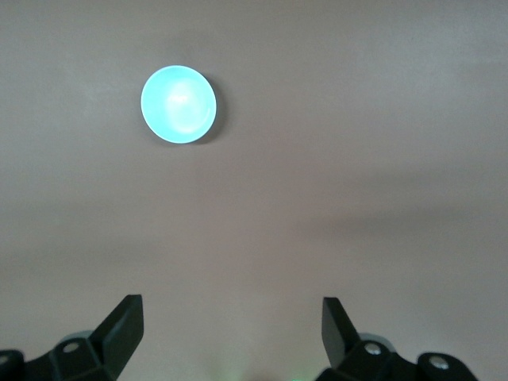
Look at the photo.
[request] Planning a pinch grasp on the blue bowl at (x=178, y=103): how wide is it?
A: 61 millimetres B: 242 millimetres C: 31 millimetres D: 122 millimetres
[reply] D
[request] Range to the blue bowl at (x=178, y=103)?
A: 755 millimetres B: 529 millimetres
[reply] B
